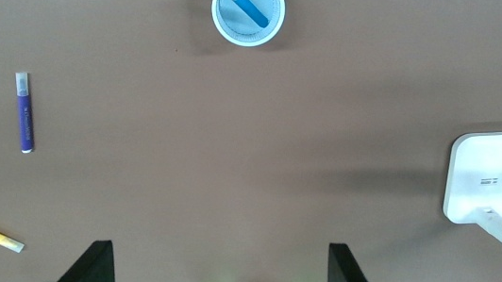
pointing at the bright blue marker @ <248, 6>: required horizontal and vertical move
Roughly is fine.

14 mm right, then 171 mm up

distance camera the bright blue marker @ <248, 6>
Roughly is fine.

481 mm

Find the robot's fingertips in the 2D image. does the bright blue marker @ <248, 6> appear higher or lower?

higher

